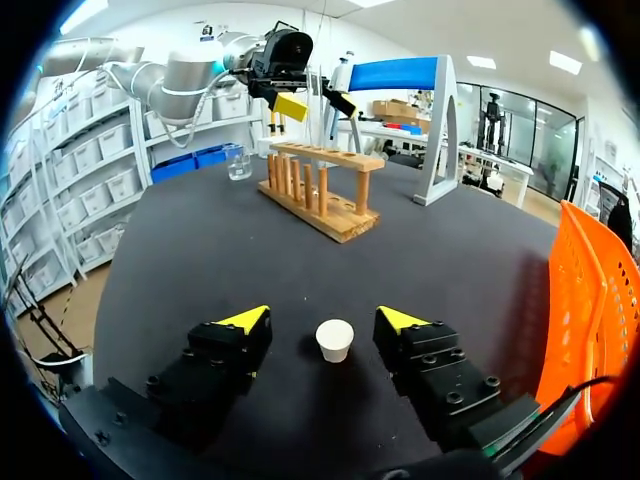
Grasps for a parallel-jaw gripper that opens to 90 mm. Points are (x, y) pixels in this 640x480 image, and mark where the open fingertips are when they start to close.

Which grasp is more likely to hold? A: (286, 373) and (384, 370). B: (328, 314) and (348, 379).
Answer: B

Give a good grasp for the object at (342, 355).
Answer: [[301, 344], [368, 344]]

